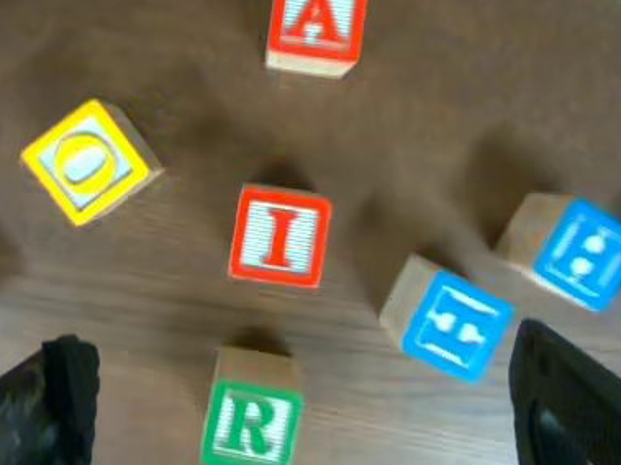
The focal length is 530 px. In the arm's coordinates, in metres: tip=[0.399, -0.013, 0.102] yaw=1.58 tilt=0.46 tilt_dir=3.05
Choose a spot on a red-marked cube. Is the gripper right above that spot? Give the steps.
Red-marked cube: at (282, 215)
Where the gripper would land: (271, 277)
Offset right in the picture ~ 0.003 m
Offset up in the picture ~ 0.020 m
Picture right, in the arm's axes = (cos(yaw), sin(yaw)) = (cos(1.58), sin(1.58)) = (-0.009, 1.000)
Picture up, in the arm's axes = (-sin(yaw), cos(yaw)) = (-1.000, -0.009)
Move = offset right * picture right + offset up * picture up = 0.003 * (-0.009, 1.000) + 0.020 * (-1.000, -0.009) = (-0.020, 0.003) m
Goal = tip + move = (0.399, -0.013) + (-0.020, 0.003) = (0.379, -0.010) m
Length of the move = sqrt((-0.020)**2 + 0.003**2) = 0.02022 m
Lined up (within 0.02 m)? 0.02022 >= 0.02, so no
